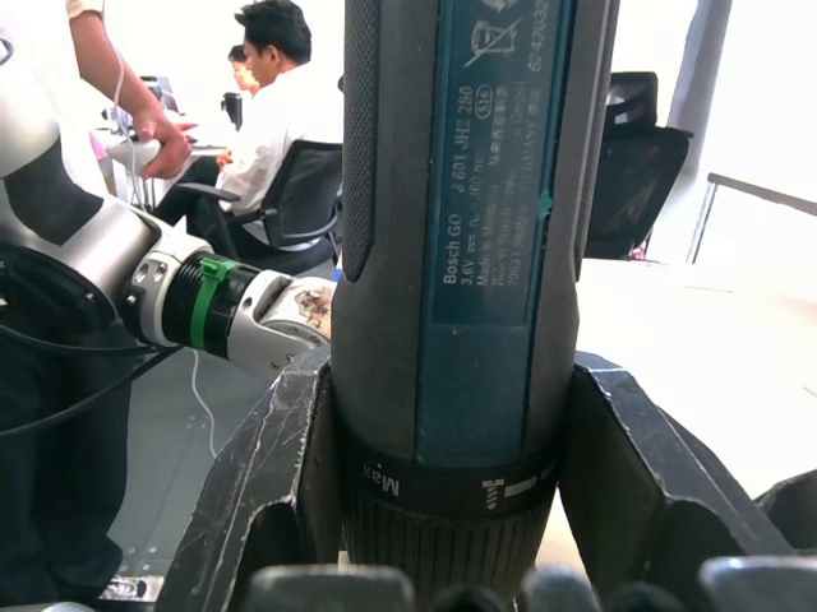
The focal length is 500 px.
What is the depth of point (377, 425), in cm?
7.0
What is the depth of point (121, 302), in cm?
28.3
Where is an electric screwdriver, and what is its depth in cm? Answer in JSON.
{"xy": [475, 96], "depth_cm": 5.7}
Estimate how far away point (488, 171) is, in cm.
5.9
